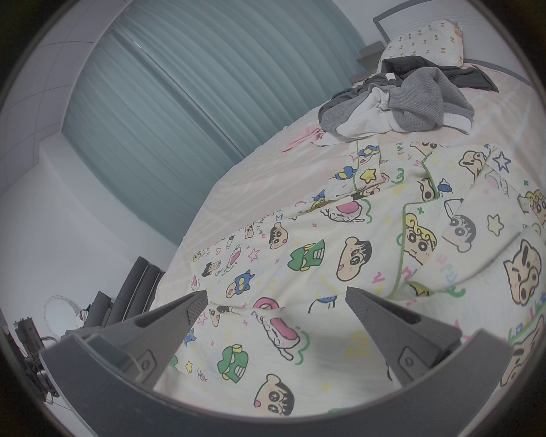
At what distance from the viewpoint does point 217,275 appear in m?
0.273

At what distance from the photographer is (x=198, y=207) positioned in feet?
5.506

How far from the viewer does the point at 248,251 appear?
0.838 ft

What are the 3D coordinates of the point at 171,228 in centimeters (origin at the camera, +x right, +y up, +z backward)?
(-142.7, -13.9, -181.5)

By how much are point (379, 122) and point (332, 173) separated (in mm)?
161

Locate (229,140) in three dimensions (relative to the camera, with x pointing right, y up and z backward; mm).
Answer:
(-401, 730, -1243)

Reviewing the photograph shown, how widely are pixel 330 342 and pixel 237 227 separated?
12.60 inches

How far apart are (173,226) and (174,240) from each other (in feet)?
0.941

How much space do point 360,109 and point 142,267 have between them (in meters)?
2.285

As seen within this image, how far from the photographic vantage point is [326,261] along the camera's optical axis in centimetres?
15.6

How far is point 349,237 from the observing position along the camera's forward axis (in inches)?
6.10

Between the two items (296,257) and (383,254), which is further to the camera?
(296,257)

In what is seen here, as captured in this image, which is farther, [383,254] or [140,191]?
[140,191]

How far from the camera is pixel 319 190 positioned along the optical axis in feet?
0.819

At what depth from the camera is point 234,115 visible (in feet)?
3.666

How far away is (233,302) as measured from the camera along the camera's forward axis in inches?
7.65

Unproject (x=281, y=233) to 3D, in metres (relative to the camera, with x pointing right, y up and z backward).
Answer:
(0.014, -0.024, -0.235)

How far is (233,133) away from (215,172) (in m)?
0.436

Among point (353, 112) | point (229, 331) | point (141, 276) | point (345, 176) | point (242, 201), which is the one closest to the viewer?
point (229, 331)

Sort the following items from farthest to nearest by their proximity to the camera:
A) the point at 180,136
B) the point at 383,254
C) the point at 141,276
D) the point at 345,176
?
1. the point at 141,276
2. the point at 180,136
3. the point at 345,176
4. the point at 383,254

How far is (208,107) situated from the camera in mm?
1045

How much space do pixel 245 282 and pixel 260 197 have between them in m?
0.243

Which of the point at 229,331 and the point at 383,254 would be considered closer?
the point at 383,254
